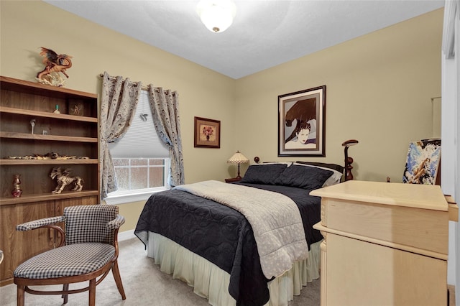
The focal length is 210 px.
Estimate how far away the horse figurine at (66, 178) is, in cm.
235.0
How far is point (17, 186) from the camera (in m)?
2.070
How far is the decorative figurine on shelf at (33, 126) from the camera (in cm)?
221.7
